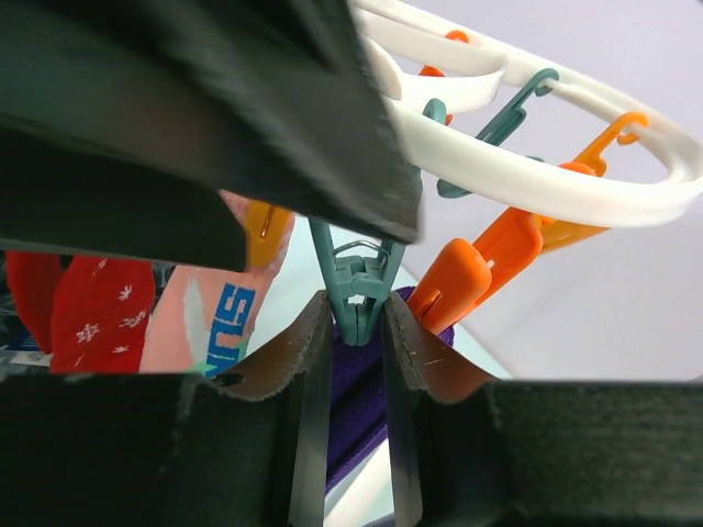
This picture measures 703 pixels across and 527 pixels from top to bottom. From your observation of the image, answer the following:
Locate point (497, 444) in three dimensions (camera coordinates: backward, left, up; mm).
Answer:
(-38, -13, -17)

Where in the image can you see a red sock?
(99,313)

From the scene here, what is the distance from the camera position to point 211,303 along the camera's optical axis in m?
0.17

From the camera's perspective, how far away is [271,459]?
6.5cm

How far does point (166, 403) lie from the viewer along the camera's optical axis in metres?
0.04

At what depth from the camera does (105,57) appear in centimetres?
5.3

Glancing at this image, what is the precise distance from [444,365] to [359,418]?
4.05 inches

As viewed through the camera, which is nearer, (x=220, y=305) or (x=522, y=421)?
(x=522, y=421)

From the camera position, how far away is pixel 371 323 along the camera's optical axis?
0.15 m

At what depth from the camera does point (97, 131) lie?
0.178 ft

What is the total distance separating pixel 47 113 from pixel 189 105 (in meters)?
0.02

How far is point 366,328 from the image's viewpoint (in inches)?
6.15

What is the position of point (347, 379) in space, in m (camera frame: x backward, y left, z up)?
(-0.181, 0.005, -0.052)

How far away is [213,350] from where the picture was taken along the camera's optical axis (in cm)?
17.7

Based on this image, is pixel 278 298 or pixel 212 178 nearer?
pixel 212 178

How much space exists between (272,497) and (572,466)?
0.05 metres

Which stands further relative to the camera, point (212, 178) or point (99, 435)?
point (212, 178)

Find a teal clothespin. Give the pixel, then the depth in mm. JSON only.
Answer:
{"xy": [357, 280], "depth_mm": 145}
